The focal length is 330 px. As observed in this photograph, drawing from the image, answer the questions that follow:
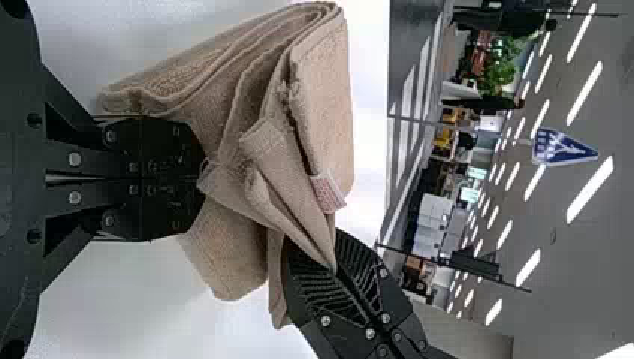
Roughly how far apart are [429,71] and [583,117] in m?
2.593

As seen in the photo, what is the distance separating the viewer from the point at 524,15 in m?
5.039

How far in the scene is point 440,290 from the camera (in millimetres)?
7671

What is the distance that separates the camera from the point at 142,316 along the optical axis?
0.204m

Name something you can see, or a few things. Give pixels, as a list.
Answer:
- towel (325, 90)

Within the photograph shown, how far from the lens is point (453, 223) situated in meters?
8.739

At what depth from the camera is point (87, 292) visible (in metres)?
0.166

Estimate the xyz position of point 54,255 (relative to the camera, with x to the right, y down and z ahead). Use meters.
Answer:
(-0.087, 0.025, 0.106)

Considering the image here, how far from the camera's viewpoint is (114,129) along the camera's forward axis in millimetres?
130

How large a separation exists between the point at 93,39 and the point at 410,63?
4.785 metres

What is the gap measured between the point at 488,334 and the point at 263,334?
610.7cm

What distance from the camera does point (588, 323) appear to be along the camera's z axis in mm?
3712

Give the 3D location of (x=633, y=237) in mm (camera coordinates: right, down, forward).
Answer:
(3281, 613, 3335)

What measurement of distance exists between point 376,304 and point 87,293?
0.152 meters

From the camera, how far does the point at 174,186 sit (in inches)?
6.09

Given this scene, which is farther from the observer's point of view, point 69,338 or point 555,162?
point 555,162

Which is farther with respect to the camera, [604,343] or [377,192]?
[604,343]

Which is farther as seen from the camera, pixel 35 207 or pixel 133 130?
pixel 133 130
